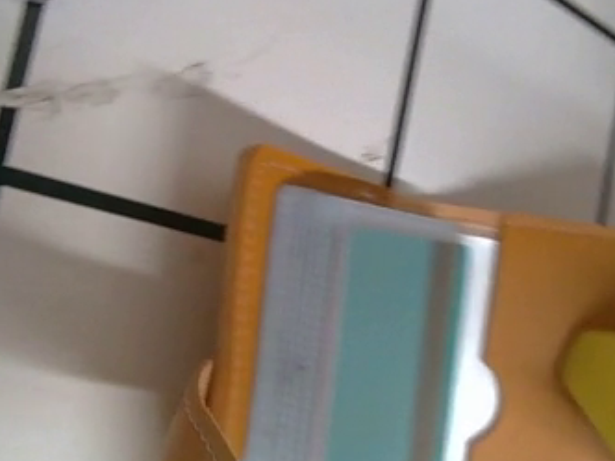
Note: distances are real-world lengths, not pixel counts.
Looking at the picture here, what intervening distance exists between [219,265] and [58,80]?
53 mm

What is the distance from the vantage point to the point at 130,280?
0.152 m

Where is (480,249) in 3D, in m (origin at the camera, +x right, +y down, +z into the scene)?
(0.043, 0.005, 0.188)

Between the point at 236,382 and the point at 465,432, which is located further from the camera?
the point at 465,432

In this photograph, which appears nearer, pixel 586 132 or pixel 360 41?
pixel 360 41

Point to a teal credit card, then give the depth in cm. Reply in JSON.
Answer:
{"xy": [399, 367], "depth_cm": 16.9}

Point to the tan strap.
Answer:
[191,432]

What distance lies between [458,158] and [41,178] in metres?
0.120

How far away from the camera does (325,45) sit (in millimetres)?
181

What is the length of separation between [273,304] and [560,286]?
0.286ft

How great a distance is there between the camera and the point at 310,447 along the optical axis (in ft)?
0.506

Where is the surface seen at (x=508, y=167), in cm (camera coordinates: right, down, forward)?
(6.0, -1.9, 22.7)

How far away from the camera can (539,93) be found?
0.770ft

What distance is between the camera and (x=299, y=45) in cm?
17.6

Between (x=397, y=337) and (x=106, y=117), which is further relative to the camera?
(x=397, y=337)

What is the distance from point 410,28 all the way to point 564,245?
0.070 meters

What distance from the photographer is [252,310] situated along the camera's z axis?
143 mm

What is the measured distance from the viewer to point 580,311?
19.5 cm

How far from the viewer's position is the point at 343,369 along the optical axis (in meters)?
0.159
